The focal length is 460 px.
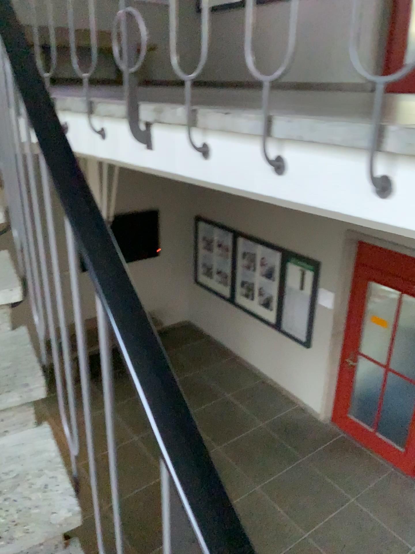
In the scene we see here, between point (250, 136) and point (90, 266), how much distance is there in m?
0.72

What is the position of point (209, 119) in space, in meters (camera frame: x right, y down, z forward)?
(0.01, -0.42, 1.27)

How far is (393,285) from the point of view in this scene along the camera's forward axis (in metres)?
4.65

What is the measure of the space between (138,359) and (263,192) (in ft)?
2.70

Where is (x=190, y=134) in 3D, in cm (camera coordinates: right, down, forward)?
(-5, -41, 140)

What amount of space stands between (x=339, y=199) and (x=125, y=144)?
933 mm

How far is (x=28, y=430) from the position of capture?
1271mm

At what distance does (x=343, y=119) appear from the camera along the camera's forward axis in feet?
3.37

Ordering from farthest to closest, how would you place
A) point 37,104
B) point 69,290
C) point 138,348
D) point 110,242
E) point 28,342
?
point 28,342
point 37,104
point 69,290
point 110,242
point 138,348

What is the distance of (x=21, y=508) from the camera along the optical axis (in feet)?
3.52

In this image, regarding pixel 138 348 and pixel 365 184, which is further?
pixel 365 184

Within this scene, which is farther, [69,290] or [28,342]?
[28,342]

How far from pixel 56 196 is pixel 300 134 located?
1.84ft

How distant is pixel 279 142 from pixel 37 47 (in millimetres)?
1255

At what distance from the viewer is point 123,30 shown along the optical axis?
145 cm

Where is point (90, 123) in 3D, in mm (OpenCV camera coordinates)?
(-454, -577, 1808)

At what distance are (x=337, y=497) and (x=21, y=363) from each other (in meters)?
4.41

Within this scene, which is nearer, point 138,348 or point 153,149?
point 138,348

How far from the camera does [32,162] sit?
45.2 inches

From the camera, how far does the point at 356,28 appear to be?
415cm

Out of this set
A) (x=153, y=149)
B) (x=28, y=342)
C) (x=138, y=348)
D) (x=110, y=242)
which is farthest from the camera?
(x=153, y=149)

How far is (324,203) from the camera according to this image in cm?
111

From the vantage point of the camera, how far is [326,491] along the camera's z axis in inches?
191
